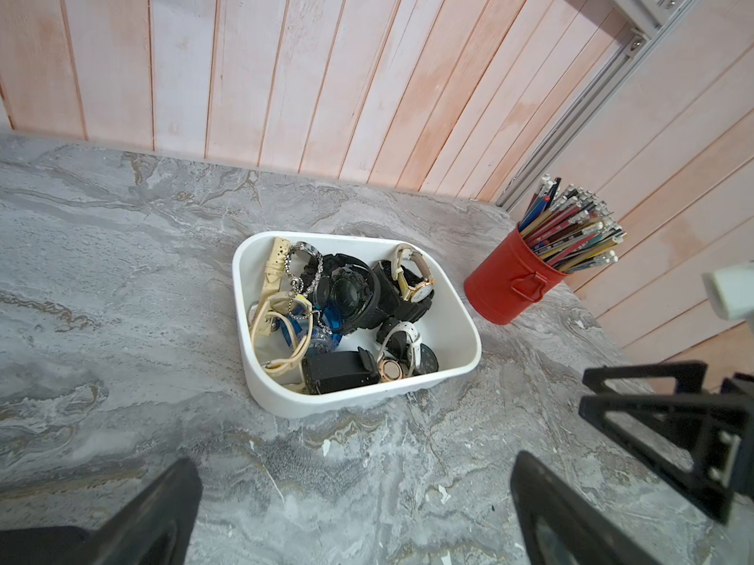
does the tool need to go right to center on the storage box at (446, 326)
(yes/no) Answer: yes
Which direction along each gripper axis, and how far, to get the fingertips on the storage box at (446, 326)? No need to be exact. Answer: Using the gripper's own axes, the move from the fingertips to the storage box at (446, 326) is 10 centimetres to the right, 11 centimetres down and 24 centimetres forward.
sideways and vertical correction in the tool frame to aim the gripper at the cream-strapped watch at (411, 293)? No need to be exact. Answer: The in-plane displacement from the gripper axis to the cream-strapped watch at (411, 293) amounts to 6 centimetres to the right and 7 centimetres down.
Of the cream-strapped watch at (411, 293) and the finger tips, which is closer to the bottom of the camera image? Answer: The finger tips are closer to the bottom edge than the cream-strapped watch at (411, 293).
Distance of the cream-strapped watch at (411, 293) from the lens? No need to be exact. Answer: The distance from the camera to the cream-strapped watch at (411, 293) is 34 centimetres.
